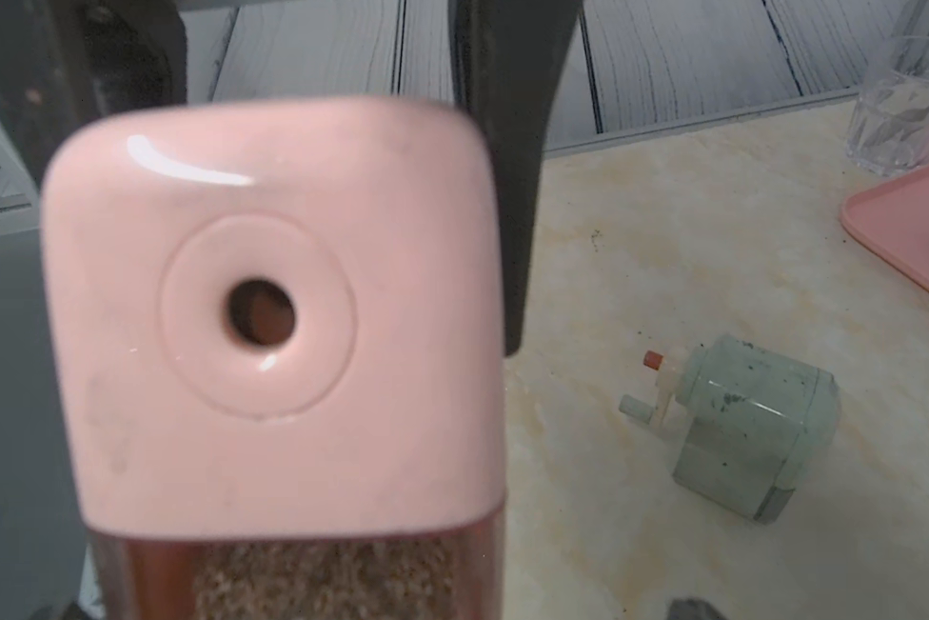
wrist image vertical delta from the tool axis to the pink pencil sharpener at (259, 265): Up 5.8 centimetres.
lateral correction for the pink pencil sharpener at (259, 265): Left.
